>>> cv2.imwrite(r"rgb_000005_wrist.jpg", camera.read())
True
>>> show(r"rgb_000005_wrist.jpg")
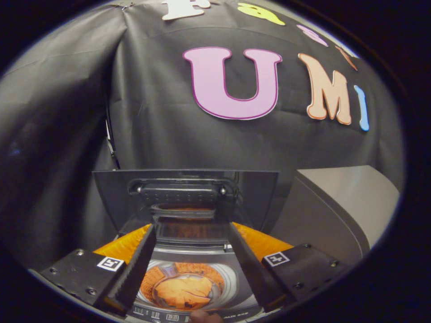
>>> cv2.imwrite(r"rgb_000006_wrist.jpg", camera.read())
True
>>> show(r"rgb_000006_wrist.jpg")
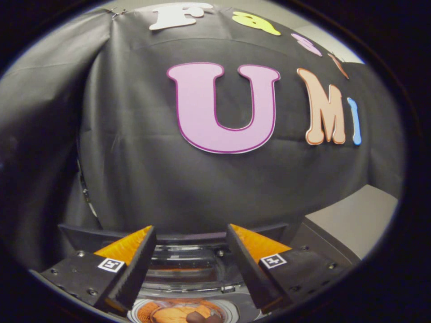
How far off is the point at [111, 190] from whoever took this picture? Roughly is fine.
0.30m
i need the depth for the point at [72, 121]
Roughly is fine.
0.21m
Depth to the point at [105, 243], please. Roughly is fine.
0.13m
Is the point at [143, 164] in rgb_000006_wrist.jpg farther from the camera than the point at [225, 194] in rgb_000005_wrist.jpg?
yes
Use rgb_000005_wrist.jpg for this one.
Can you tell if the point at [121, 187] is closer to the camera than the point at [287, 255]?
no
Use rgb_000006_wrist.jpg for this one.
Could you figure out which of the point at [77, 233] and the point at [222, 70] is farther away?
the point at [222, 70]
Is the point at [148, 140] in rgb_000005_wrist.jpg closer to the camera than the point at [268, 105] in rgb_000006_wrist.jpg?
no
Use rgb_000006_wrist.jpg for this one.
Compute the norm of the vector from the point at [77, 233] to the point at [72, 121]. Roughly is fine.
0.28m
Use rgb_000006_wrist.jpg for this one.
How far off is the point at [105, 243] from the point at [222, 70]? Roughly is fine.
0.49m
